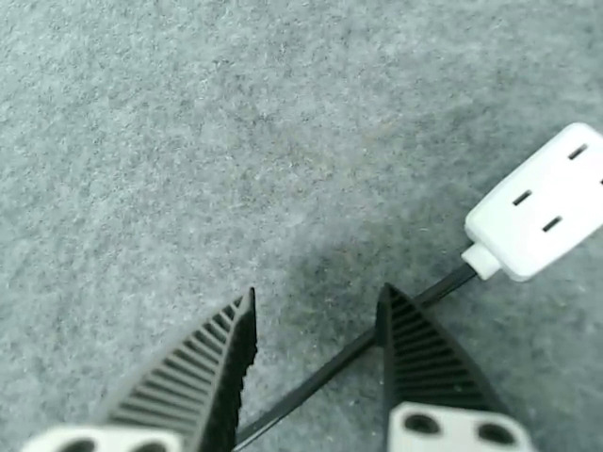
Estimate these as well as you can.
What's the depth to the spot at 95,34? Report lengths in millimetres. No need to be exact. Roughly 270 millimetres
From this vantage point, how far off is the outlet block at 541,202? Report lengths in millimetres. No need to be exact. Roughly 135 millimetres
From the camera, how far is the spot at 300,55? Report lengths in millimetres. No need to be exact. Roughly 213 millimetres
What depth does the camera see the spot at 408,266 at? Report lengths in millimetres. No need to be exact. Roughly 161 millimetres
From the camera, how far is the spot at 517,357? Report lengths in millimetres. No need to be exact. Roughly 141 millimetres
